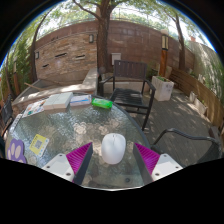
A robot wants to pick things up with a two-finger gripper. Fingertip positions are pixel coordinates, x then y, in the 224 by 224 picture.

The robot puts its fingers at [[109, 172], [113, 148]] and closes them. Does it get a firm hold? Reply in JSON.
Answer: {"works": false, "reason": "finger_hits_object"}

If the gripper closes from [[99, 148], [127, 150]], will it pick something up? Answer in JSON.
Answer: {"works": true}

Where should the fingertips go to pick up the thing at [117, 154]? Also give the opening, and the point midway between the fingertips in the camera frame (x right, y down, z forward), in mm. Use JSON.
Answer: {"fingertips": [[98, 147], [128, 150]], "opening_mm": 83, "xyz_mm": [4, 102, 220]}

